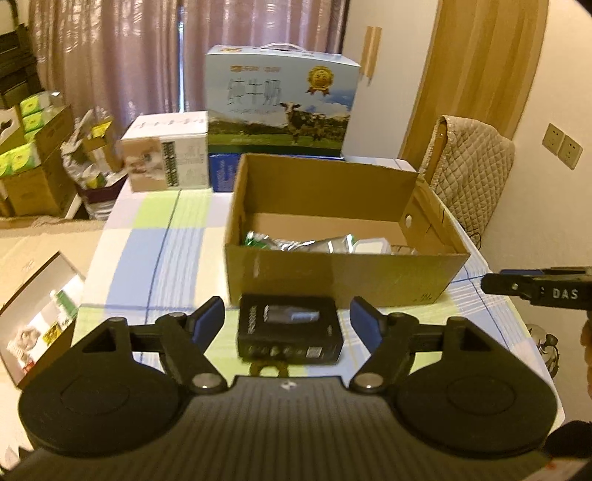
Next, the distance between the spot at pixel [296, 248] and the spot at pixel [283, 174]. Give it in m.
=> 0.135
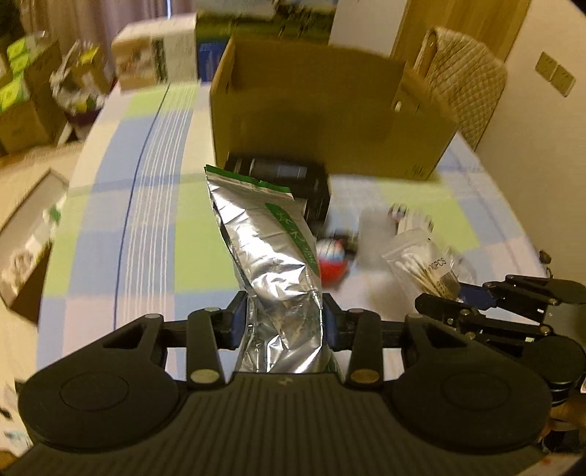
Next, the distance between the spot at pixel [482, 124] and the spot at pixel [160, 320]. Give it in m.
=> 1.191
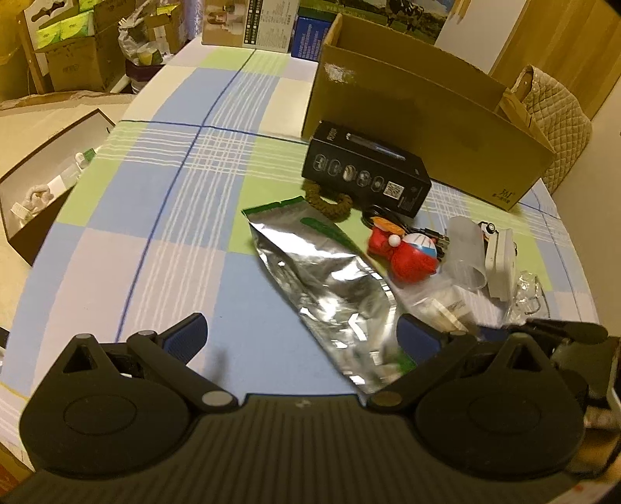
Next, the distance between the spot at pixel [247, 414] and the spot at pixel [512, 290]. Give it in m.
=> 0.302
